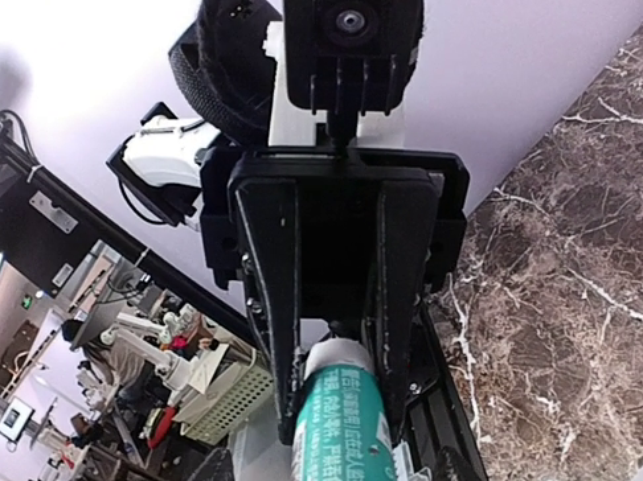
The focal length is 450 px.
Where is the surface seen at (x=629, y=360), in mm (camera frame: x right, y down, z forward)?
(257, 101, 311)

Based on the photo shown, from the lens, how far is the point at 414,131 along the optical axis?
0.665 metres

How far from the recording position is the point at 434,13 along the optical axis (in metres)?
0.602

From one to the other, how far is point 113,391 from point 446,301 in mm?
3200

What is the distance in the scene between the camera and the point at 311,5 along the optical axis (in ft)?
0.362

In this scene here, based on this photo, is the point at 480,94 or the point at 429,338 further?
the point at 480,94

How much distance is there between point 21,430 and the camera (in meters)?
2.650

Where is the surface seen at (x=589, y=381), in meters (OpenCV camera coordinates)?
(0.232, 0.123, 0.333)

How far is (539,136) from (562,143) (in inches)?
3.55

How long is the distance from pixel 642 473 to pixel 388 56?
1.047 ft

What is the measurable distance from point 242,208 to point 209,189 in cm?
3.4

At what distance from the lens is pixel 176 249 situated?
0.764 metres

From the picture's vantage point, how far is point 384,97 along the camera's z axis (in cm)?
13.5

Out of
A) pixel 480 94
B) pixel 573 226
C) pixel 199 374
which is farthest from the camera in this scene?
pixel 199 374

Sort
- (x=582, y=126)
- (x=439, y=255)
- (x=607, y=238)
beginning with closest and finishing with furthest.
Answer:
1. (x=439, y=255)
2. (x=607, y=238)
3. (x=582, y=126)

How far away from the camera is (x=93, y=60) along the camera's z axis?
633 millimetres

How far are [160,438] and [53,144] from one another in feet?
8.282

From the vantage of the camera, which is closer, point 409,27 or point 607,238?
point 409,27

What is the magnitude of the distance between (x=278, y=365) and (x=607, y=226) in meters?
0.446

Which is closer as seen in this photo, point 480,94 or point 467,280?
point 467,280

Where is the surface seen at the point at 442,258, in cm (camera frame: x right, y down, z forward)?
(5.1, 0.8, 18.8)

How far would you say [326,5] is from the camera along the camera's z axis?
11.0cm

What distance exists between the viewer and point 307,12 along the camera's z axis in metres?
0.112
